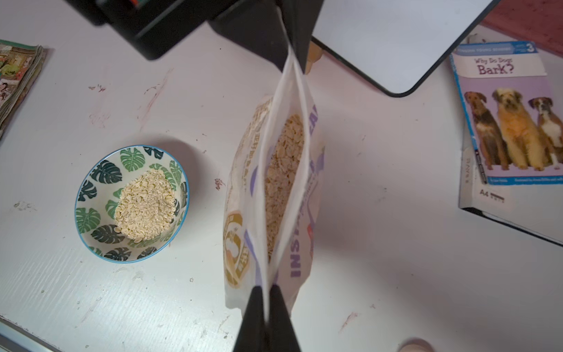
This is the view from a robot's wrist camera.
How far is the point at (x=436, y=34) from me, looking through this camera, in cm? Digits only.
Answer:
27.8
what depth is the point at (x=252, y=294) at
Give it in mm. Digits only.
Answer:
88
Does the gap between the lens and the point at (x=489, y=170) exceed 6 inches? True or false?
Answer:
True
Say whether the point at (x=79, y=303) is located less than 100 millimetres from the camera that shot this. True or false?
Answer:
False
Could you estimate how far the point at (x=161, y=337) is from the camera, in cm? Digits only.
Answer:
26.5
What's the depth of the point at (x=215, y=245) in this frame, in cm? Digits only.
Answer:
29.8
